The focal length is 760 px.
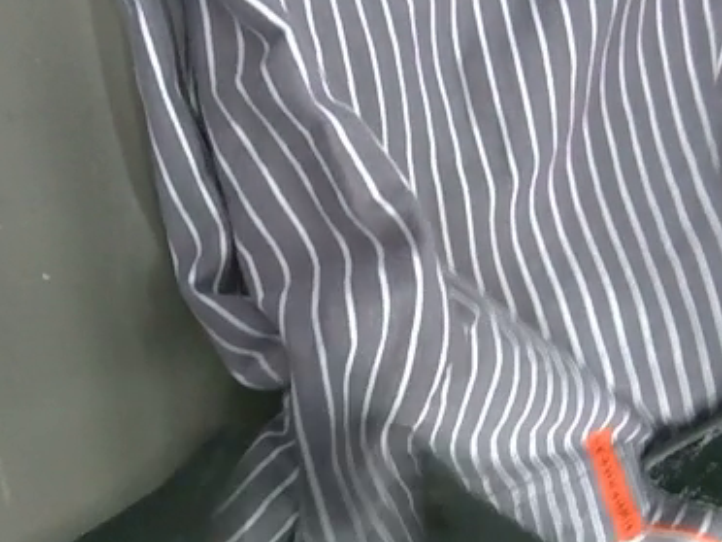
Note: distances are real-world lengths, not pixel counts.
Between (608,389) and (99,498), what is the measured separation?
0.13 metres

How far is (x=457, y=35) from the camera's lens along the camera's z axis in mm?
187

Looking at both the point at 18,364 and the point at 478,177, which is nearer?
the point at 18,364

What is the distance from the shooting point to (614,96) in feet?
0.68

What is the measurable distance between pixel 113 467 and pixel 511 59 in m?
0.14

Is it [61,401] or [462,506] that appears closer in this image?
[462,506]

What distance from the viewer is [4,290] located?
0.478 ft

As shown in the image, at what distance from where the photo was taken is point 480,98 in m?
0.19

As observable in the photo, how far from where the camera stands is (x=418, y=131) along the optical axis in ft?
0.60

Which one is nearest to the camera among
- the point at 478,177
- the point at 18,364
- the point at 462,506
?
the point at 462,506

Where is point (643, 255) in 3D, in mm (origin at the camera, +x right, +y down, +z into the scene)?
(76, -4, 211)

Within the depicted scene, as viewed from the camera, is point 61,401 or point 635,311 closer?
point 61,401

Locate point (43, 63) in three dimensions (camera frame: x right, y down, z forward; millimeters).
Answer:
(-62, -40, 148)

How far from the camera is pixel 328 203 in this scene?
153 mm

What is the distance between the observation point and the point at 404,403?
0.511 feet

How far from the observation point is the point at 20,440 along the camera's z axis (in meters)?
0.15

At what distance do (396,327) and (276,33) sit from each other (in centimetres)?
6.2

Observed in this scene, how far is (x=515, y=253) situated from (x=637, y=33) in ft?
0.22

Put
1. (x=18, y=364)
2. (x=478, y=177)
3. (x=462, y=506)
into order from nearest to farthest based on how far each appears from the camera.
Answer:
(x=462, y=506), (x=18, y=364), (x=478, y=177)

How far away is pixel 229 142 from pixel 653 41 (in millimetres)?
123

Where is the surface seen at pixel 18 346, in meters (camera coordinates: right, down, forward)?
(-0.069, 0.015, 0.147)

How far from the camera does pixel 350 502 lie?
15.6cm
